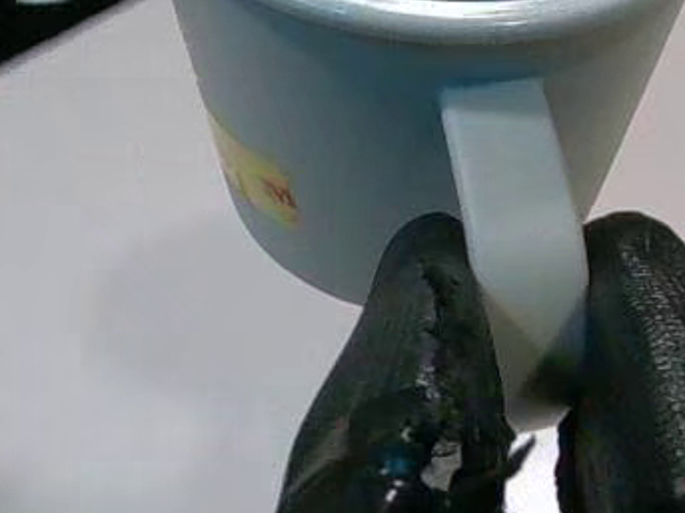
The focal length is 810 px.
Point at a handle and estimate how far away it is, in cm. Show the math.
Pixel: (524, 224)
Endpoints: (494, 85), (560, 414)
Size in pixels = √((560 - 494)² + (414 - 85)²) = 336 px
True size ≈ 3.5 cm
Distance = focal length × true size / size in pixels = 810 × 3.5 / 336 = 8.4 cm
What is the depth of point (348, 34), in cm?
8.5
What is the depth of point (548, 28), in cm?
8.4
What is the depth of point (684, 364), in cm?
6.6
